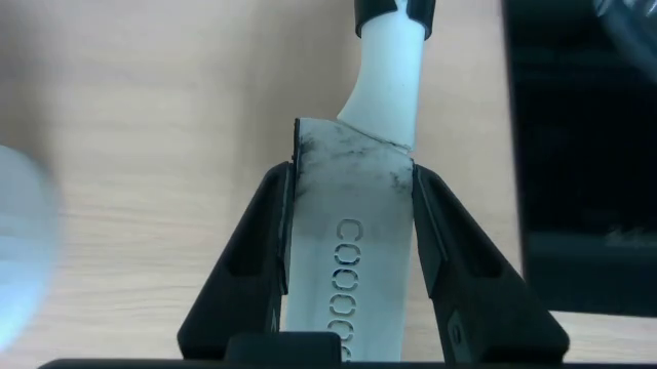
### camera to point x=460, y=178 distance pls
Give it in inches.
10.9

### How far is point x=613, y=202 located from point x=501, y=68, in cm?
13.9

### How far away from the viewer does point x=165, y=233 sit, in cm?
27.2

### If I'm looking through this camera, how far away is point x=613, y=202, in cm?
26.4

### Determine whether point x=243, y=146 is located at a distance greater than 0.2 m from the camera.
yes

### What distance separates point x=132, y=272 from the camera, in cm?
26.5

